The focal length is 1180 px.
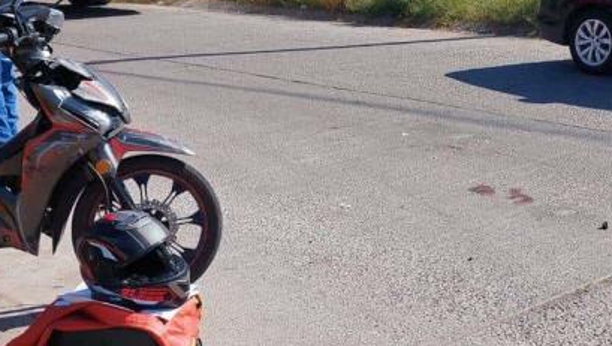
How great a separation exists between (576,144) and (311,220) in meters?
2.33

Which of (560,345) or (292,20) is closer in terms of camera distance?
(560,345)

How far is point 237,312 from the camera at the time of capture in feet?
17.4

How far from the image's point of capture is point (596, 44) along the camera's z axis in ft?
34.4

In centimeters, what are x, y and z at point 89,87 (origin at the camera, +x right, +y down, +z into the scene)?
(-93, -37, 520)

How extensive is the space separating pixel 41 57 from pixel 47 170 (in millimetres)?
479

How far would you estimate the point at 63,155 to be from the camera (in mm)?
5112

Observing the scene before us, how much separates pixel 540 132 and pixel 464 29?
6.40 meters

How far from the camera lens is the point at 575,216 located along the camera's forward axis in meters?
6.35

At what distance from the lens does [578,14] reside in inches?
419

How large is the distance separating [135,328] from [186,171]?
1.22 m

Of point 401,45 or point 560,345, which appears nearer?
point 560,345

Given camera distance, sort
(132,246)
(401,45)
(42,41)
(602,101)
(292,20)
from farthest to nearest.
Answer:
(292,20) > (401,45) > (602,101) > (42,41) > (132,246)

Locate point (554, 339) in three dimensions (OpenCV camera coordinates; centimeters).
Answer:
(100, 67, 475)

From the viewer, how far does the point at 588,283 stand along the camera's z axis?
5.33 m

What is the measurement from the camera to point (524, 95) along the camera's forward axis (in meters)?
9.90

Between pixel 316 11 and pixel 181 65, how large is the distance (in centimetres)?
532

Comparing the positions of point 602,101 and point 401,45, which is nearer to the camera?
point 602,101

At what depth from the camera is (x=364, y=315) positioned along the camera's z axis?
17.0 feet

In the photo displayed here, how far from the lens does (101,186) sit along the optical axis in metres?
5.22

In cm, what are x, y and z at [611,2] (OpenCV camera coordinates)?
(271, -152, 1029)

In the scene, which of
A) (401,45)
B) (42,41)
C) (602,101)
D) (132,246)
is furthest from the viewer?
(401,45)

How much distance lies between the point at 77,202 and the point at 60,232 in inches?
7.4
